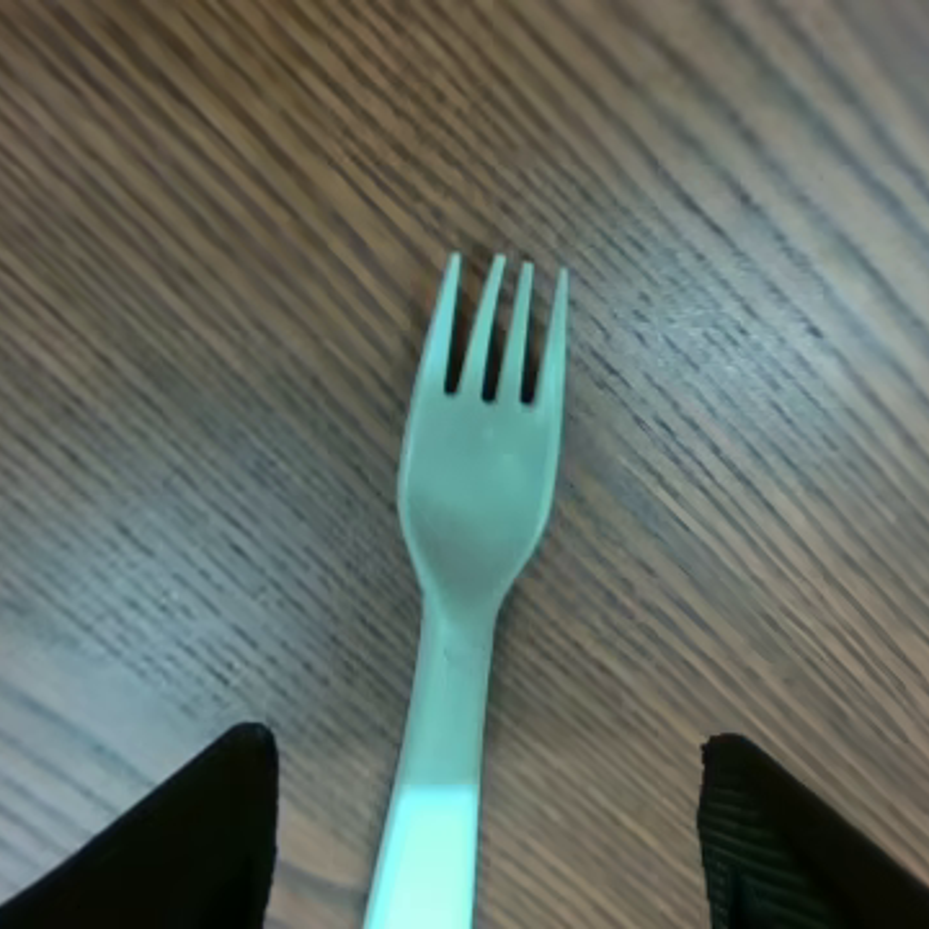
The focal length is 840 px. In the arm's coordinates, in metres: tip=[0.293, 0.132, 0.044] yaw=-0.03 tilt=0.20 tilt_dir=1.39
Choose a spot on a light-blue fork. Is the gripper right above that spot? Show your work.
Light-blue fork: at (483, 442)
Where the gripper would land: (480, 597)
Offset right in the image ≈ 0.000 m
Offset up in the image ≈ 0.026 m
Image right, in the arm's axes = (cos(yaw), sin(yaw)) = (cos(-0.03), sin(-0.03)) = (1.000, -0.030)
Image up, in the arm's axes = (-sin(yaw), cos(yaw)) = (0.030, 1.000)
Move = offset right · image right + offset up · image up = 0.000 · (1.000, -0.030) + 0.026 · (0.030, 1.000) = (0.001, 0.026) m
New position = tip + move = (0.293, 0.132) + (0.001, 0.026) = (0.294, 0.158) m
Length of the move = √(0.001² + 0.026²) = 0.026 m
Lined up (within 0.02 m)? 0.026 ≥ 0.02, so no
